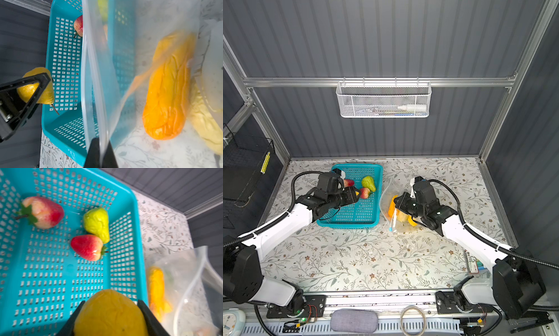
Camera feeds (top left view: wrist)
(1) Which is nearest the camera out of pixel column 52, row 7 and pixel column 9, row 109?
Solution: Pixel column 9, row 109
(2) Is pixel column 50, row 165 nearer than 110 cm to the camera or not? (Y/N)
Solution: Y
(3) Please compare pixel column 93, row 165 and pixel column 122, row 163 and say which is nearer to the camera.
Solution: Pixel column 93, row 165
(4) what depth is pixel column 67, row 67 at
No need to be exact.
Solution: 42 cm
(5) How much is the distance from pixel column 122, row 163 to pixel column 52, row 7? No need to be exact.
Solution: 41 cm
